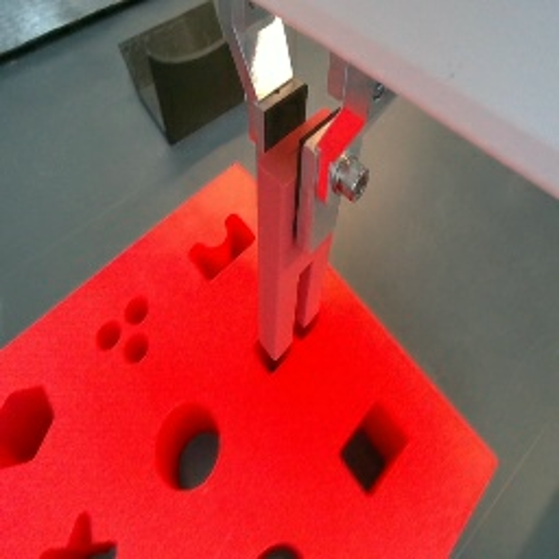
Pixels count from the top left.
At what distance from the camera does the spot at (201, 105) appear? 13.9in
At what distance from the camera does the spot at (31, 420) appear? 8.3in
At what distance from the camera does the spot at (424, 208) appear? 12.6in
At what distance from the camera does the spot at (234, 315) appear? 8.6in
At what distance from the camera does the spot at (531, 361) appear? 10.1in
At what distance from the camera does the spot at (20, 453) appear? 8.1in
